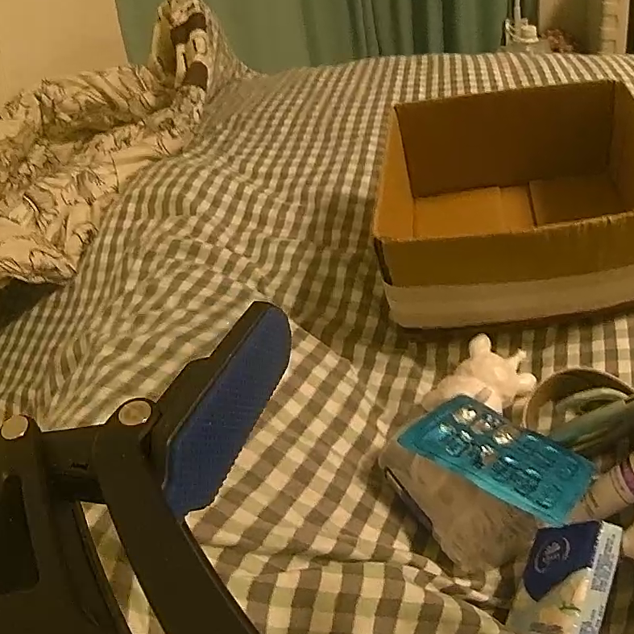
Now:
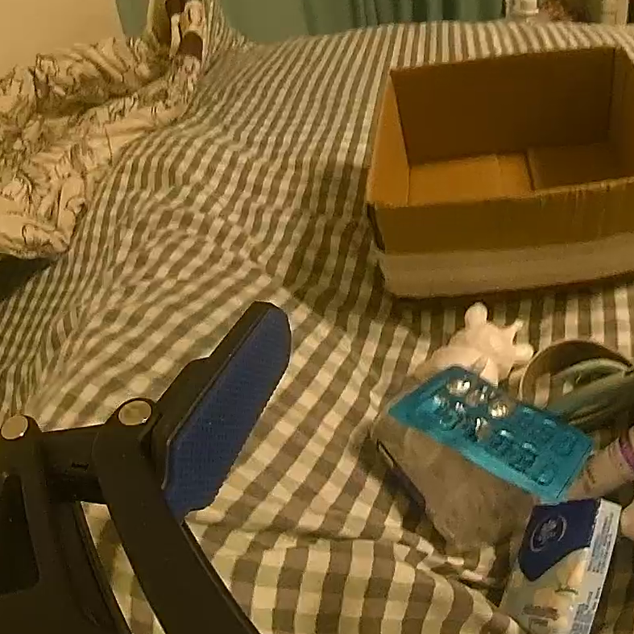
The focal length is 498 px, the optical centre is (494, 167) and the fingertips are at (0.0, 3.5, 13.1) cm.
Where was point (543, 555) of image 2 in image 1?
[547, 576]
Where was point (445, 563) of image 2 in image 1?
[452, 584]
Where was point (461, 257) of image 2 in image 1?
[465, 289]
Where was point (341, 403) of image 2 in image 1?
[350, 431]
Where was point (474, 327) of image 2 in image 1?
[478, 357]
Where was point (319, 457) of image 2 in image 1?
[329, 484]
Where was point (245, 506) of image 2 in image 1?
[259, 530]
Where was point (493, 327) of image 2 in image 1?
[497, 357]
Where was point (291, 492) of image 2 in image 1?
[303, 517]
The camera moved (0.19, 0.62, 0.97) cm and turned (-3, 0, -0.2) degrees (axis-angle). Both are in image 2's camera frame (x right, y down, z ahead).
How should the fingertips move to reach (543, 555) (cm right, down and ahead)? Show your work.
In image 1: (547, 576)
Lens distortion: too large to triangulate
Depth ≈ 17.6 cm
Right of the camera ≈ 2.3 cm
Down from the camera ≈ 17.9 cm
From the fingertips = (right, down, depth) - fingertips = (2.3, 17.9, 17.6) - (0.0, 3.5, 13.1) = (2.3, 14.4, 4.5) cm
Between the fingers? no
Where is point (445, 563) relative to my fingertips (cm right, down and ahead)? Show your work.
In image 1: (452, 584)
Lens distortion: too large to triangulate
Depth ≈ 18.2 cm
Right of the camera ≈ -2.4 cm
Down from the camera ≈ 19.1 cm
From the fingertips = (right, down, depth) - fingertips = (-2.4, 19.1, 18.2) - (0.0, 3.5, 13.1) = (-2.4, 15.6, 5.1) cm
Between the fingers? no
